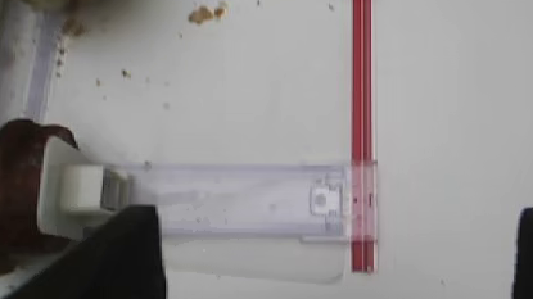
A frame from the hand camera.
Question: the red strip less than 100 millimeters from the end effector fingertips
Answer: Nope

